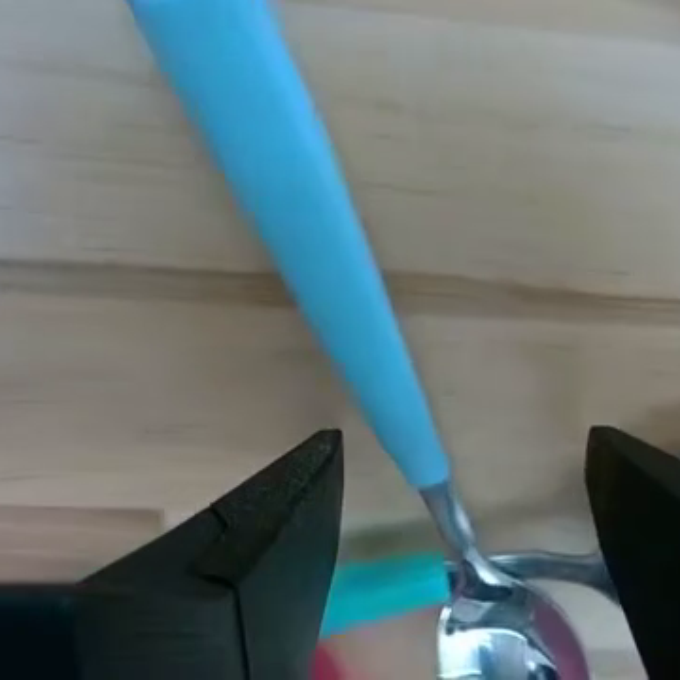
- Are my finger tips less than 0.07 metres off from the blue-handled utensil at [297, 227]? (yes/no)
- Yes
